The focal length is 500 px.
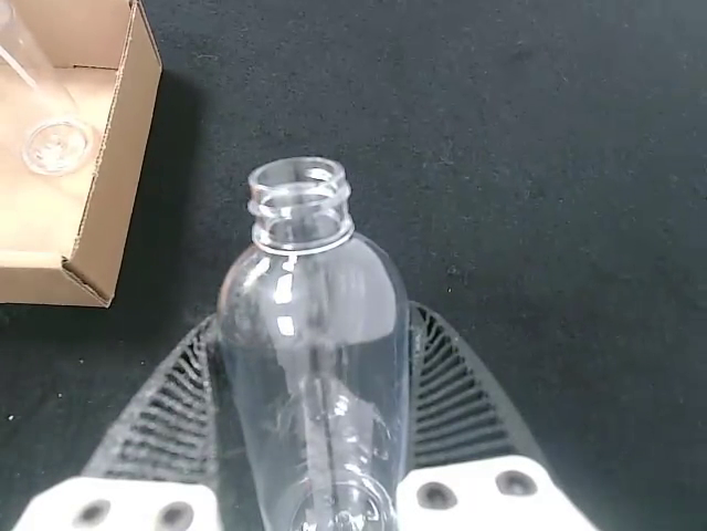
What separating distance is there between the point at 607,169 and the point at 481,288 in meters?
0.103

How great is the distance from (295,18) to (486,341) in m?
0.233

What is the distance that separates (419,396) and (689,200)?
0.248 m

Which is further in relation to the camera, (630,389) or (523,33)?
(523,33)

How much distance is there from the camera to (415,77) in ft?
0.993

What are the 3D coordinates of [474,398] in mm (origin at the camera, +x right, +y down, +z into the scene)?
(24, 26, 95)

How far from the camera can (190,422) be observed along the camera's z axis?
97 millimetres

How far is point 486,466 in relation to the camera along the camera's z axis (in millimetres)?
80

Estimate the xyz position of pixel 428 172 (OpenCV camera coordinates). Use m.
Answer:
(0.045, -0.049, 0.276)

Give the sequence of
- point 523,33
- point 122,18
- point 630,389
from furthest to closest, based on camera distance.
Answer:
point 523,33 → point 122,18 → point 630,389

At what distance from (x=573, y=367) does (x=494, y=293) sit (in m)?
0.049

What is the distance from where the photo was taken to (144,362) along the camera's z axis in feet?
0.770

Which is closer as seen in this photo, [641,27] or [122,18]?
[122,18]

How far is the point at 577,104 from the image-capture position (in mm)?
295

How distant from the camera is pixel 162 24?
12.60 inches

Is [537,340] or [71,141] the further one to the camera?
[71,141]

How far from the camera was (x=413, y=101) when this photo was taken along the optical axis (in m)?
0.295

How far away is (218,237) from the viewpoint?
0.261m

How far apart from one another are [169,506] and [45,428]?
18.6 centimetres

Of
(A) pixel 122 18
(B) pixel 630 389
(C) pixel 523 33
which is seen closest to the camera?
(B) pixel 630 389

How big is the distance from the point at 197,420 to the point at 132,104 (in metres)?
0.207

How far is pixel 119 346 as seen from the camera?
238 mm

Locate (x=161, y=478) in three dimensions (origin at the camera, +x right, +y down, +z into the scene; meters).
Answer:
(-0.031, 0.037, 0.085)
